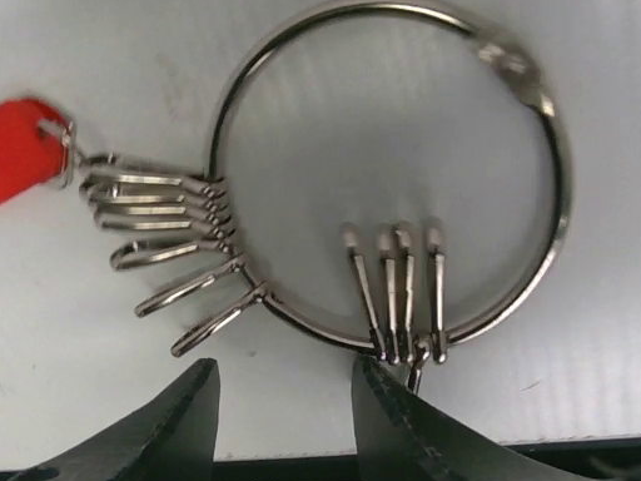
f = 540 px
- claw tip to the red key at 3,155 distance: 3.8 inches.
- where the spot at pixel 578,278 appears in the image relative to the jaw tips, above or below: Above.
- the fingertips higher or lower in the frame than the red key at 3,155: Lower.
